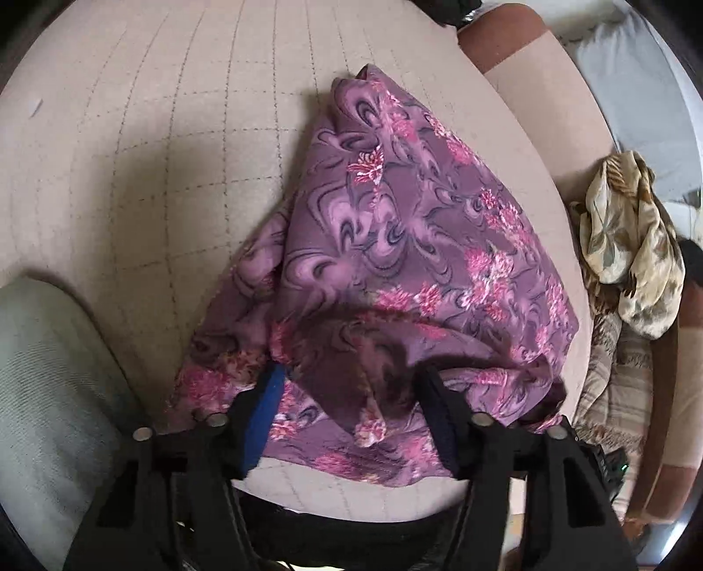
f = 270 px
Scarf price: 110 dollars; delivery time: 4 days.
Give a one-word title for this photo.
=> Fabric
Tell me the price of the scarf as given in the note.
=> The scarf's price is 110 dollars.
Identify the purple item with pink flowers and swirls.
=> It is a folded piece of patterned cloth.
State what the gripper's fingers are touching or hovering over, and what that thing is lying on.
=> The gripper's fingers are at a piece of floral fabric, which is lying on a beige stitched surface.
The spot @ (x=154, y=153) is how far from the spot at pixel (x=404, y=508)?
=> 30.5 cm
